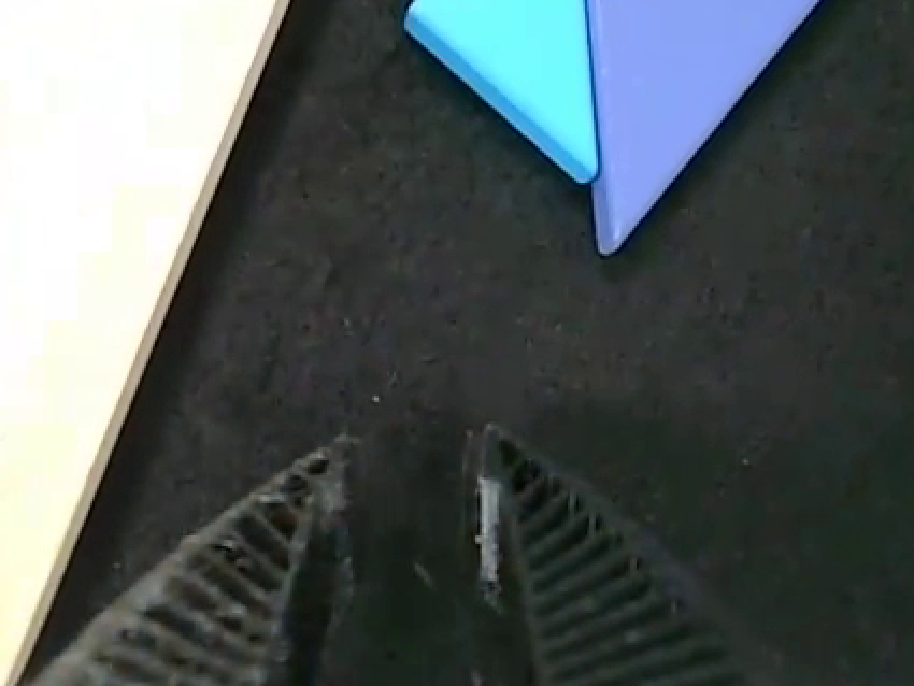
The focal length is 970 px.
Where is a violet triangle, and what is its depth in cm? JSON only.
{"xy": [715, 1], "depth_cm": 14.2}
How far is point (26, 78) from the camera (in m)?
0.14
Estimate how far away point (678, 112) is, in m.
0.14
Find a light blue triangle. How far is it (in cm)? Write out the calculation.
Location: (519, 13)
Opposite edges: (405, 24), (585, 9)
Span in the image = √((585 − 405)² + (24 − 9)²) = 181 px
Actual span ≈ 2.6 cm
Distance = focal length × actual span / span in the image = 970 × 2.6 / 181 = 13.9 cm
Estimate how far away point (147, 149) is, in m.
0.14
